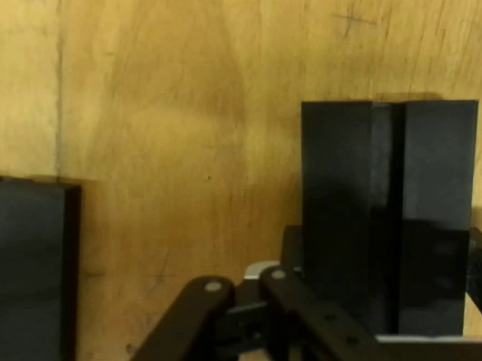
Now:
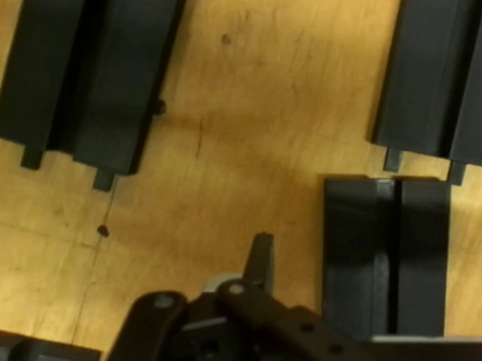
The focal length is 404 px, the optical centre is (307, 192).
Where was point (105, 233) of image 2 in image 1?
out of view
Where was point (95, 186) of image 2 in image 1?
out of view
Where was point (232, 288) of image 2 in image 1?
on the gripper
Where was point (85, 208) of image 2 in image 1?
out of view
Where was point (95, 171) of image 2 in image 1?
out of view
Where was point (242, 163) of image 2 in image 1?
out of view
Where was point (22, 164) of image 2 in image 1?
out of view
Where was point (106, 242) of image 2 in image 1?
out of view
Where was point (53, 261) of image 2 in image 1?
out of view
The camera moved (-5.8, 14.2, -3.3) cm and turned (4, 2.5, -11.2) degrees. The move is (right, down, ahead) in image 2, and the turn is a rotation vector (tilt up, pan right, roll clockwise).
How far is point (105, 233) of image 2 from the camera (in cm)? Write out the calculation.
Same point in image 1: out of view, so can't triangulate
Estimated depth ≈ 21.0 cm
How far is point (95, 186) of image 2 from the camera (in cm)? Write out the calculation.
Same point in image 1: out of view, so can't triangulate
Estimated depth ≈ 20.4 cm
